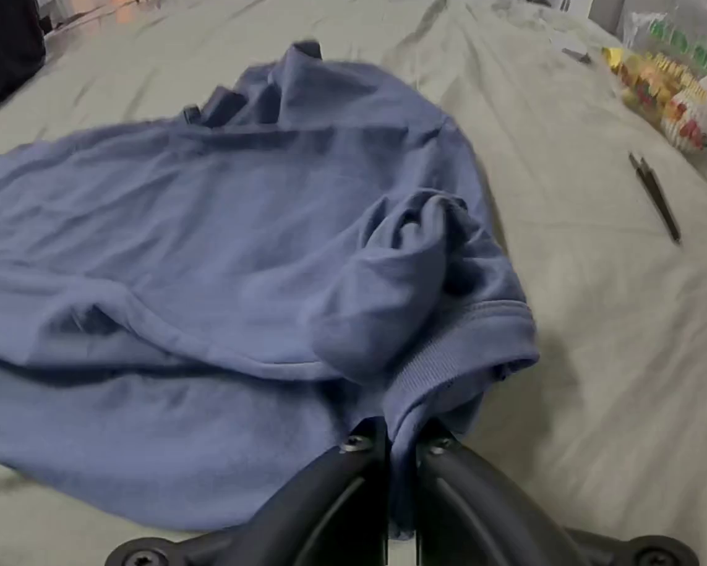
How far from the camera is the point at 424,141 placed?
23.5 cm

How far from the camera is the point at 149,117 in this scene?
310 mm

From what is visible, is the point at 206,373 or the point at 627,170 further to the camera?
the point at 627,170

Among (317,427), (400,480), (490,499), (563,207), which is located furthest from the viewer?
(563,207)

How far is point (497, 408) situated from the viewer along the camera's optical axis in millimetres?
150

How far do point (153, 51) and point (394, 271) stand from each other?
61.4 centimetres

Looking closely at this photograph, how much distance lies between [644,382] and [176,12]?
1.050 m

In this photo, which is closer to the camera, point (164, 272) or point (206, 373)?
point (206, 373)

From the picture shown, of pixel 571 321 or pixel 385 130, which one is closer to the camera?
pixel 571 321

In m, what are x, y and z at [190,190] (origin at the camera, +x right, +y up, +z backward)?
(-0.116, 0.063, -0.227)

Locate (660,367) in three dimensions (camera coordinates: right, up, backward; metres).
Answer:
(0.176, -0.052, -0.147)

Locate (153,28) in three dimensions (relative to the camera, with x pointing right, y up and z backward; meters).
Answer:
(-0.454, 0.532, -0.552)

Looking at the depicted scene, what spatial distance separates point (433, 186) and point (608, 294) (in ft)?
0.432

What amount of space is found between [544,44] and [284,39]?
1.269 feet

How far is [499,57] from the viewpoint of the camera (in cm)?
35.8

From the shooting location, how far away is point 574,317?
0.171 metres

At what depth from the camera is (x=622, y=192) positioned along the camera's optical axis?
8.76 inches

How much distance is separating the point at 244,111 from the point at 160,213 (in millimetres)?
115

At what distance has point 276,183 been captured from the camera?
0.231 meters

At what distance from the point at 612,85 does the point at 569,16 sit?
0.437 metres

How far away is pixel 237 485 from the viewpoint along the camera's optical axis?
0.131 meters

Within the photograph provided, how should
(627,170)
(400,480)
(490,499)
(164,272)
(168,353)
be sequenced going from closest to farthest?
(490,499)
(400,480)
(168,353)
(164,272)
(627,170)

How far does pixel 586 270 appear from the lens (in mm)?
187
